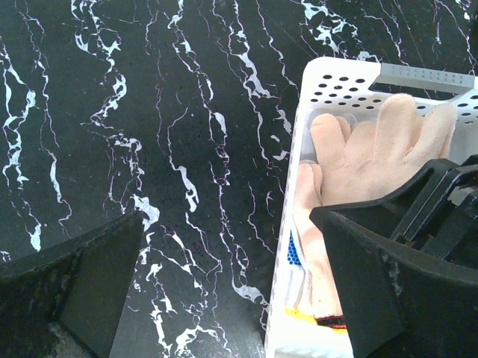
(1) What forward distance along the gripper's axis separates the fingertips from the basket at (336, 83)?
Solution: approximately 0.163m
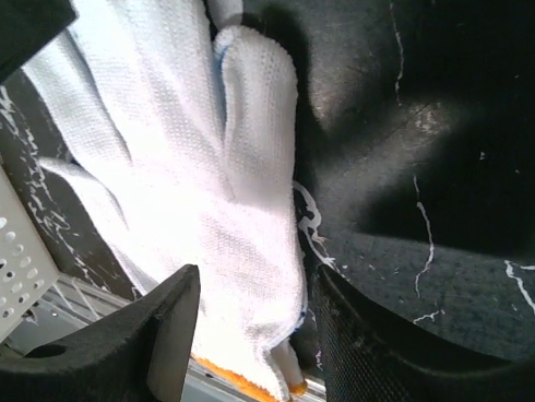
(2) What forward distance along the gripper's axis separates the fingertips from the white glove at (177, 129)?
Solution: approximately 0.040m
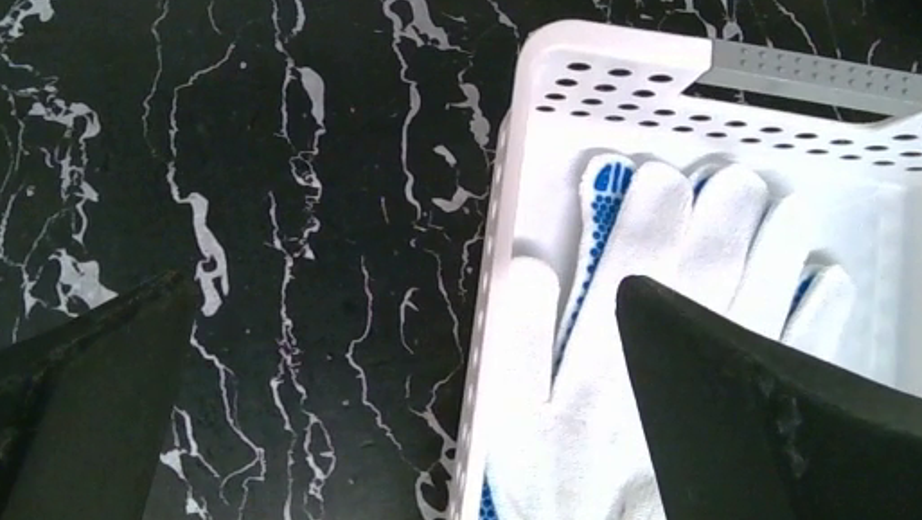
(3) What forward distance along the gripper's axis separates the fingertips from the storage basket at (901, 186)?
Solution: approximately 0.127m
